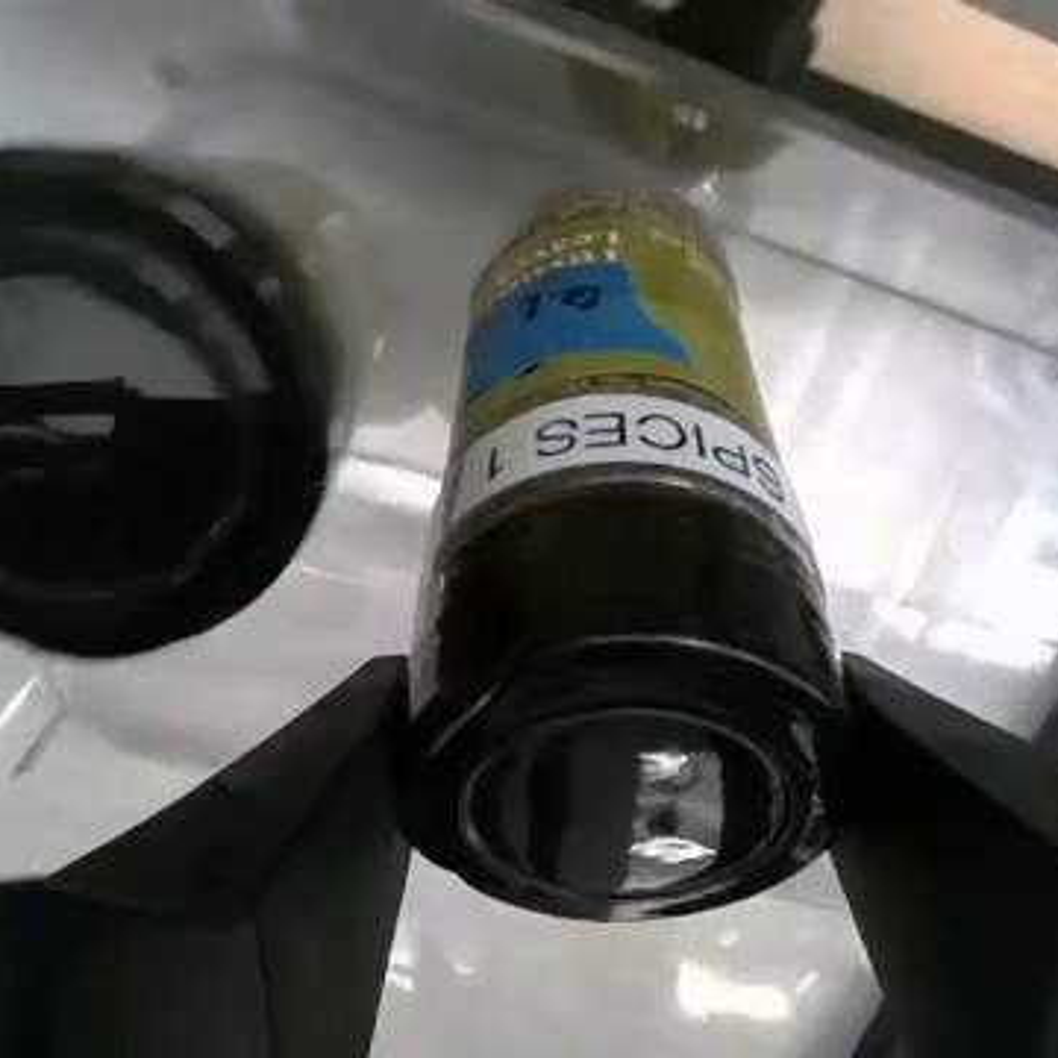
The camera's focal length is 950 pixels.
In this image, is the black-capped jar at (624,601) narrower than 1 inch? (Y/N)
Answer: N.
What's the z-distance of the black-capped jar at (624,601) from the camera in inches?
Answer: Roughly 3.2 inches.
